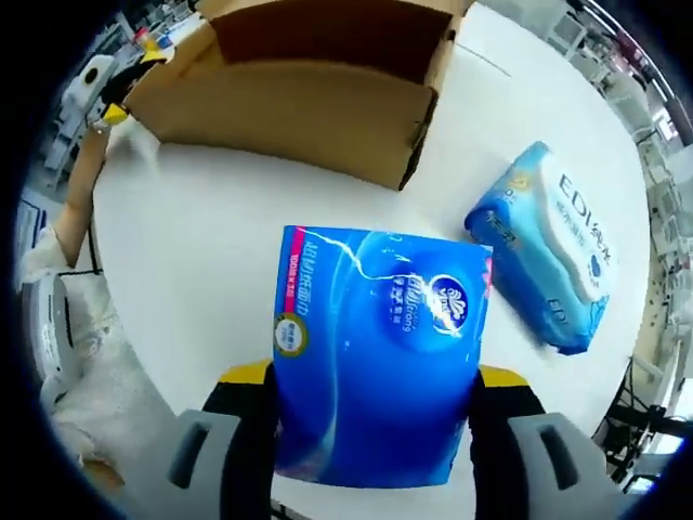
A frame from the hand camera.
Depth reading at point 213,341? Roughly is fine.
Answer: 13 cm.
Which one is farther, camera-wise: point 304,181 or point 270,81?
Answer: Point 304,181.
Give the depth of the light blue wipes pack relative to the camera. Roughly is fine.
Answer: 10 cm.
Let me know whether the box at pixel 292,92 is farther from the camera than 3.6 cm.
Answer: Yes.
